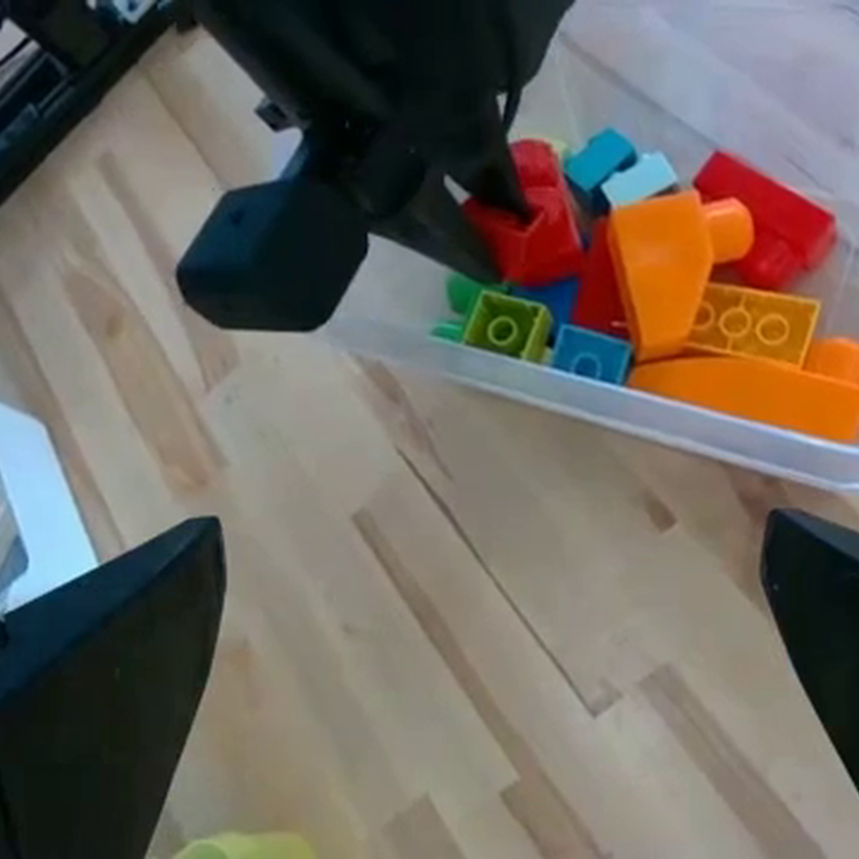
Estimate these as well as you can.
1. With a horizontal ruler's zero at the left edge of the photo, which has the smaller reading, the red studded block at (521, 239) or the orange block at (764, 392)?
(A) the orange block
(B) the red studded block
(B) the red studded block
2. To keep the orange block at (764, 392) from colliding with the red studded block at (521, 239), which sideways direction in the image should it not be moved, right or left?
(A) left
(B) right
(A) left
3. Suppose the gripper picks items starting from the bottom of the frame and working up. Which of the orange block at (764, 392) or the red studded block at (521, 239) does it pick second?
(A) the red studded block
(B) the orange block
(A) the red studded block
